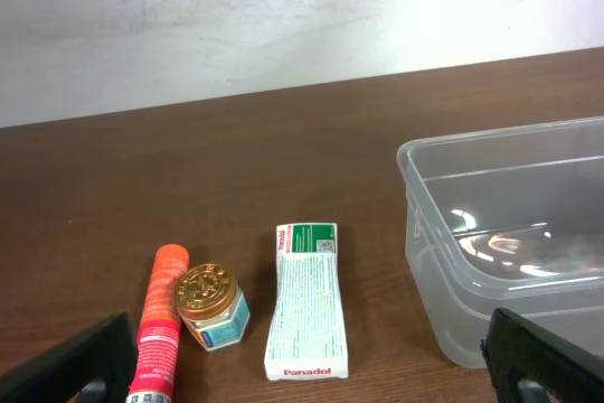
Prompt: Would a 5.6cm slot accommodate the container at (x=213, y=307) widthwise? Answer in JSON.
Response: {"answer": true}

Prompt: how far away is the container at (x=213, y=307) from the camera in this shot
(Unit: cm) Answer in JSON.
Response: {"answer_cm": 23.0}

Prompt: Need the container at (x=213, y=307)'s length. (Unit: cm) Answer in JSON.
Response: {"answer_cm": 5.9}

